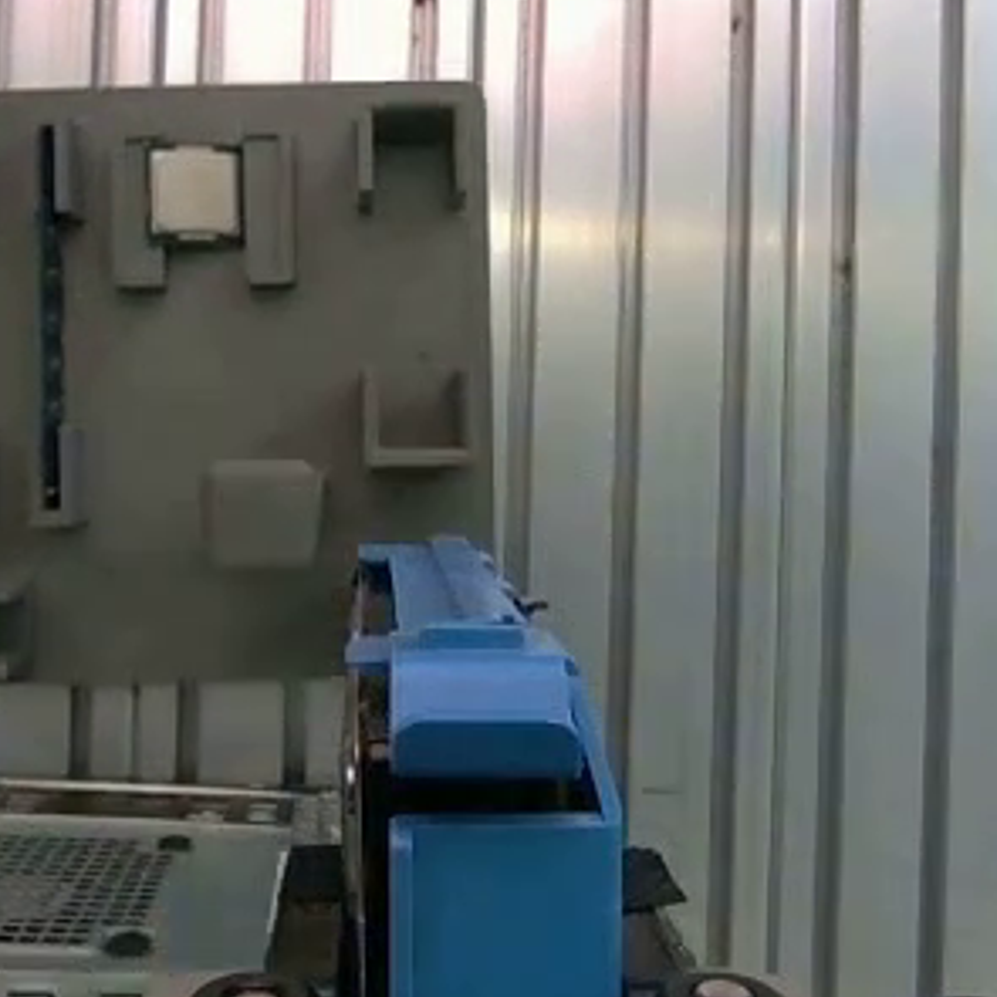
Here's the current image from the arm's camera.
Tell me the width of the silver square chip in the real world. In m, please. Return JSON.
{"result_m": 0.031}
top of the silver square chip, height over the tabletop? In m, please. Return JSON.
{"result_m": 0.021}
